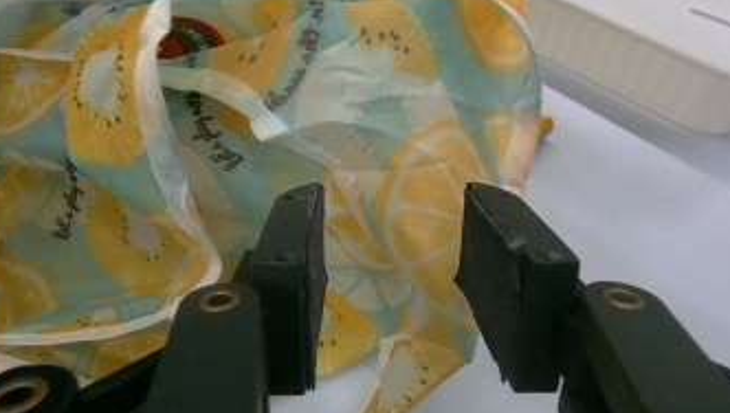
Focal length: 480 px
Query: I want to know how far the spot at pixel (359, 253) is from the camera. Measure in centimetres.
Result: That's 14.6 centimetres.
Query: the spot at pixel (337, 302) or the spot at pixel (482, 218) nearer to camera
Result: Looks like the spot at pixel (482, 218).
Query: What is the direct line distance between the spot at pixel (436, 218) and the spot at pixel (359, 253)? Measure in centimetres.
Result: Just about 3.6 centimetres.
Query: Now find how far the spot at pixel (306, 201) is from the spot at pixel (605, 332). Measure in centimetres.
Result: Around 5.8 centimetres.
Query: What's the camera depth reading for the spot at pixel (605, 332)? Measure in centimetres.
Result: About 6.5 centimetres from the camera.
Query: For this image, is the camera closer to the spot at pixel (306, 201) or not, when compared with the spot at pixel (429, 273)? Reply YES or NO.
Result: YES
Query: Estimate the distance from the camera to the spot at pixel (436, 218). Measure in centimetres.
Result: The spot at pixel (436, 218) sits about 11.7 centimetres away.
